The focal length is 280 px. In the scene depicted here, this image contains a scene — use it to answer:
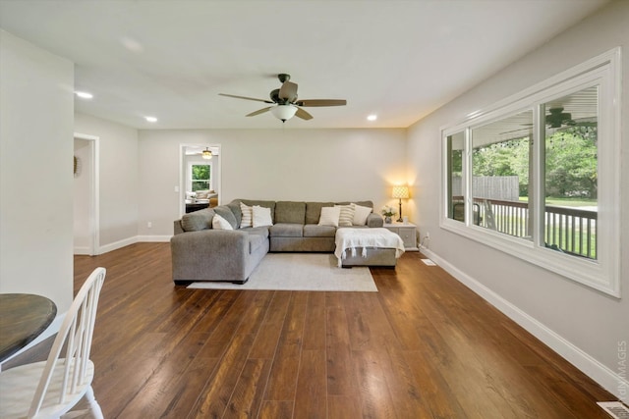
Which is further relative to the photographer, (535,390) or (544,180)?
(544,180)

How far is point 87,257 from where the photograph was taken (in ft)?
16.2

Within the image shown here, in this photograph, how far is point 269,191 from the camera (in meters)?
6.21

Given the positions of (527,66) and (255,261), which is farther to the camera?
(255,261)

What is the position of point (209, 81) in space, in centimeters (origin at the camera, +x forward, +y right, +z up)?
(331, -124, 151)

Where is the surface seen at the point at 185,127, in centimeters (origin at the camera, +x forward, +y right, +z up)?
(593, -274, 175)

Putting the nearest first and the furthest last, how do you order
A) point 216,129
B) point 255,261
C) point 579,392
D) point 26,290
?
point 579,392 < point 26,290 < point 255,261 < point 216,129

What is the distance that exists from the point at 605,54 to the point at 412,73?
153 cm

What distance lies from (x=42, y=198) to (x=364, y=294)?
330cm

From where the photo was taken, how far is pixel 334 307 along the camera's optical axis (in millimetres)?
2943

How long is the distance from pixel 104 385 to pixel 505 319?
3297mm

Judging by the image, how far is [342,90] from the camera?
3.62 meters

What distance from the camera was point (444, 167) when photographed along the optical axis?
4379 millimetres

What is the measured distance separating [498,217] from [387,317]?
5.76ft

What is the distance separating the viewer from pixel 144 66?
9.50ft

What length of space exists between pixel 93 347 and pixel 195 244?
1.53 meters

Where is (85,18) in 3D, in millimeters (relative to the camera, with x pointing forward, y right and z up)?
(2080, -1705, 1424)

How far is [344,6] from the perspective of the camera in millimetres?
1911

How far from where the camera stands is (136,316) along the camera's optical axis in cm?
275

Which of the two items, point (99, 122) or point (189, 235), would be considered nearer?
point (189, 235)

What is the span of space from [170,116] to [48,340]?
3.80 m

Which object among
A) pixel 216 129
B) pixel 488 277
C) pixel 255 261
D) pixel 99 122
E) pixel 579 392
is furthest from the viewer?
pixel 216 129

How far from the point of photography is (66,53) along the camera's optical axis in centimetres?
260
